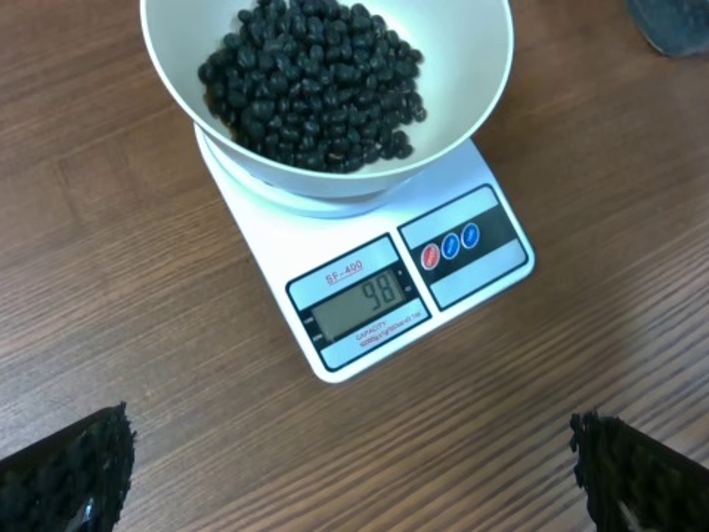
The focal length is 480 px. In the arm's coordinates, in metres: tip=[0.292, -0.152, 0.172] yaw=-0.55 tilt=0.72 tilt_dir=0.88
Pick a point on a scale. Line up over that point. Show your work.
Scale: pixel (383, 260)
Going straight down, the gripper lands at: (325, 408)
Gap right in the image ≈ 0.031 m
Gap up in the image ≈ 0.082 m
Image right, in the arm's axes = (cos(yaw), sin(yaw)) = (cos(-0.55), sin(-0.55)) = (0.853, -0.523)
Image up, in the arm's axes = (-sin(yaw), cos(yaw)) = (0.523, 0.853)
Move = gap right · image right + gap up · image up = 0.031 · (0.853, -0.523) + 0.082 · (0.523, 0.853) = (0.069, 0.054) m
Target = tip + move = (0.292, -0.152) + (0.069, 0.054) = (0.361, -0.098) m
Distance to move = √(0.069² + 0.054²) = 0.088 m
Lined up before the move (within 0.02 m)? 0.088 ≥ 0.02, so no
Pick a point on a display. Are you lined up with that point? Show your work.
Display: pixel (375, 294)
Going straight down, the gripper lands at: (325, 408)
Gap right in the image ≈ 0.027 m
Gap up in the image ≈ 0.062 m
Image right, in the arm's axes = (cos(yaw), sin(yaw)) = (cos(-0.55), sin(-0.55)) = (0.853, -0.523)
Image up, in the arm's axes = (-sin(yaw), cos(yaw)) = (0.523, 0.853)
Move = gap right · image right + gap up · image up = 0.027 · (0.853, -0.523) + 0.062 · (0.523, 0.853) = (0.055, 0.039) m
Target = tip + move = (0.292, -0.152) + (0.055, 0.039) = (0.347, -0.113) m
Distance to move = √(0.055² + 0.039²) = 0.067 m
Lined up (within 0.02 m)? 0.067 ≥ 0.02, so no
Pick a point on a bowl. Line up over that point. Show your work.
Bowl: pixel (458, 30)
Going straight down, the gripper lands at: (325, 408)
Gap right in the image ≈ 0.064 m
Gap up in the image ≈ 0.201 m
Image right, in the arm's axes = (cos(yaw), sin(yaw)) = (cos(-0.55), sin(-0.55)) = (0.853, -0.523)
Image up, in the arm's axes = (-sin(yaw), cos(yaw)) = (0.523, 0.853)
Move = gap right · image right + gap up · image up = 0.064 · (0.853, -0.523) + 0.201 · (0.523, 0.853) = (0.160, 0.138) m
Target = tip + move = (0.292, -0.152) + (0.160, 0.138) = (0.452, -0.014) m
Distance to move = √(0.160² + 0.138²) = 0.211 m
Lined up before the move (within 0.02 m)? 0.211 ≥ 0.02, so no
